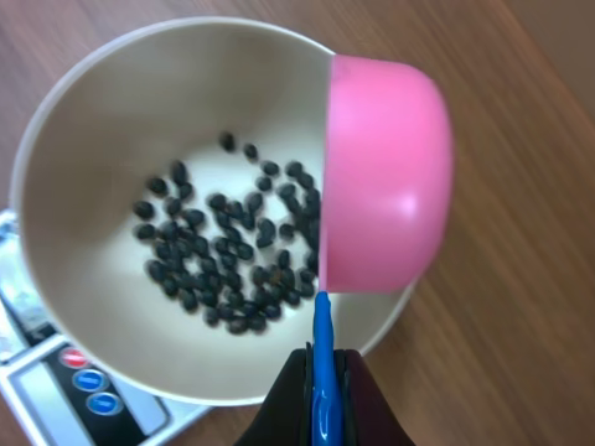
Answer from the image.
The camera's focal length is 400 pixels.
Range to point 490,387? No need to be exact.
I'd estimate 28 cm.
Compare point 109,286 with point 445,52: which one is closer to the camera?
Point 109,286, I think.
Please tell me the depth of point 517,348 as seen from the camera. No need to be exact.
Somewhere near 29 cm.
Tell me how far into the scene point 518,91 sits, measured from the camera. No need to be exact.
It's 34 cm away.
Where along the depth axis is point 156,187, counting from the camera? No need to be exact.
I'd say 23 cm.
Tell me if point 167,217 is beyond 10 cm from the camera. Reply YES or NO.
YES.
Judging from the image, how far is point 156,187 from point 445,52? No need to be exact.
I get 26 cm.
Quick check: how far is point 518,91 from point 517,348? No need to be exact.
Close to 22 cm.
